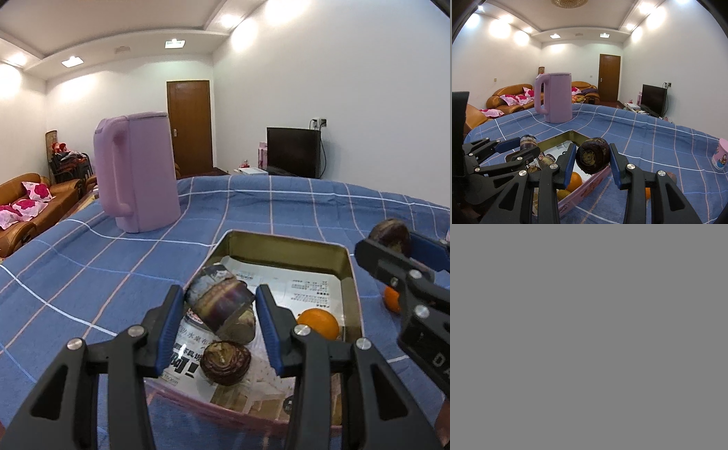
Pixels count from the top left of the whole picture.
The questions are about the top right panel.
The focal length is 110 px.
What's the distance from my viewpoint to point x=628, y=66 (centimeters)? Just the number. 325.7
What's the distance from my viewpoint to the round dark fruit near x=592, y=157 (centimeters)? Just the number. 10.1
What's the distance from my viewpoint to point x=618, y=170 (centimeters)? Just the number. 7.3
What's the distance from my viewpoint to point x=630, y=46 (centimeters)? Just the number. 281.9
